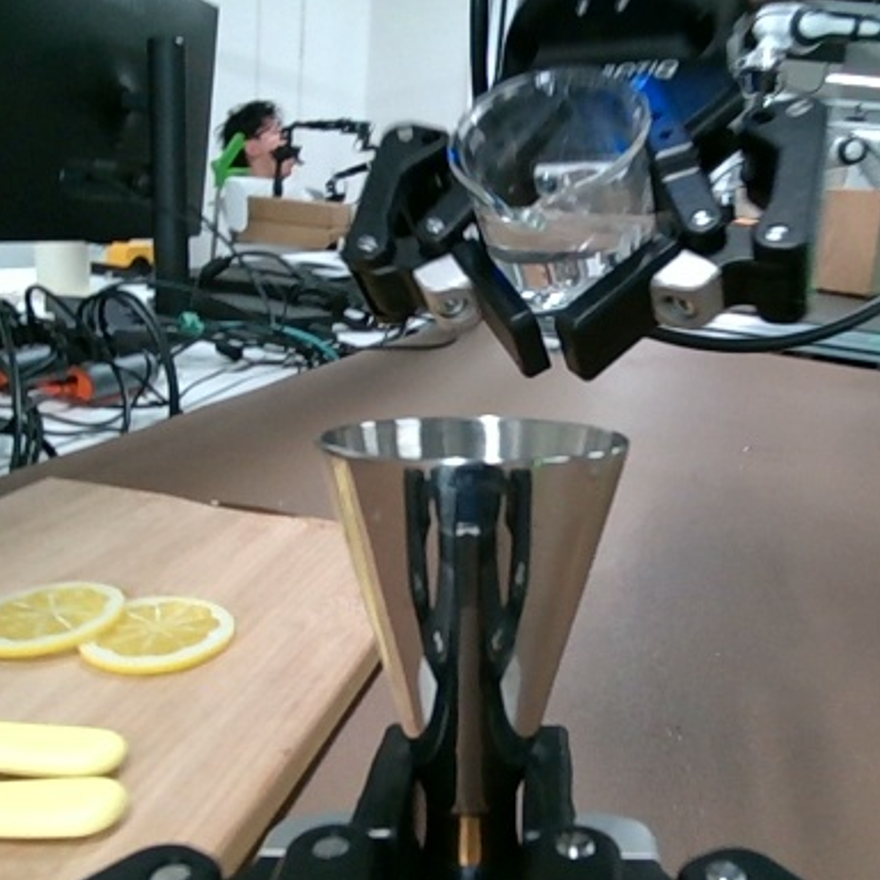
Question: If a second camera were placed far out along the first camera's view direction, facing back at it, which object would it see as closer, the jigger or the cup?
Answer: the cup

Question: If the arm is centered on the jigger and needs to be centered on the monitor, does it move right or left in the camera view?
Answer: left

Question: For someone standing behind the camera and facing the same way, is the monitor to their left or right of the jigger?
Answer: left

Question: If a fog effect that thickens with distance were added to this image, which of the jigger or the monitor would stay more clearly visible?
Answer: the jigger

